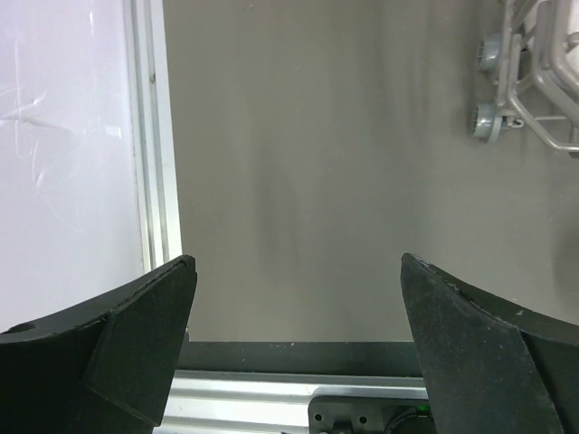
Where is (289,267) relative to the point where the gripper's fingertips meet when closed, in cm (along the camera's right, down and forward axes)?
(-0.5, 2.8, 18.5)

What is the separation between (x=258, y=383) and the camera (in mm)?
345

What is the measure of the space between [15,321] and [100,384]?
284mm

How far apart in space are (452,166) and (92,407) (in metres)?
0.29

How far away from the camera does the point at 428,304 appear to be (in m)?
0.12

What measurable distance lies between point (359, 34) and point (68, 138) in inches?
11.72

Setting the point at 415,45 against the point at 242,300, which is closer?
the point at 415,45

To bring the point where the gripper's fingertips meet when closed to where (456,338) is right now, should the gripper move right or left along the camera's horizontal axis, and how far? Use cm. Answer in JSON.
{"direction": "right", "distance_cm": 4.3}

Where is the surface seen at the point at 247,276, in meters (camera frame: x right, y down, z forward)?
(-0.046, 0.057, 0.346)

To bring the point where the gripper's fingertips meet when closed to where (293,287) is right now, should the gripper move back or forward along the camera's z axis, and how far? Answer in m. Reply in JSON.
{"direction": "forward", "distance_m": 0.184}

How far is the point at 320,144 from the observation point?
1.065 feet

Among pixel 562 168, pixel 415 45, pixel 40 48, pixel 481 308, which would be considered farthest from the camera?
pixel 40 48

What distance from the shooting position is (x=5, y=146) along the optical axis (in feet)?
0.95

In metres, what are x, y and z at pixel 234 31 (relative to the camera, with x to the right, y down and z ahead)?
(-0.058, -0.183, 0.345)

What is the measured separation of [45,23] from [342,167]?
1.031 ft

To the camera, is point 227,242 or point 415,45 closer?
point 415,45

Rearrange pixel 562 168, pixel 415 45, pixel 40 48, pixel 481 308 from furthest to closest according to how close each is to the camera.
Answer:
1. pixel 40 48
2. pixel 415 45
3. pixel 562 168
4. pixel 481 308

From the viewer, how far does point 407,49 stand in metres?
0.30

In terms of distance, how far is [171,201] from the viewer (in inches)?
15.11

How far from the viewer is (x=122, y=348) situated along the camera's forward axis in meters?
0.09

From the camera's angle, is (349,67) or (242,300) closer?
(349,67)

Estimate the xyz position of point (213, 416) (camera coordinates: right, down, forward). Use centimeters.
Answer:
(-8.1, 20.1, 35.5)

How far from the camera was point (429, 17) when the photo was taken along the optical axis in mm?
298

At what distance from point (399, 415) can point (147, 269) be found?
1.020 feet

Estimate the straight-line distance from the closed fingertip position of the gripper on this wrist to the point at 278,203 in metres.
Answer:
0.19

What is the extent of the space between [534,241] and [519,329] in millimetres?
255

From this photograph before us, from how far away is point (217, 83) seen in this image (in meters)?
0.35
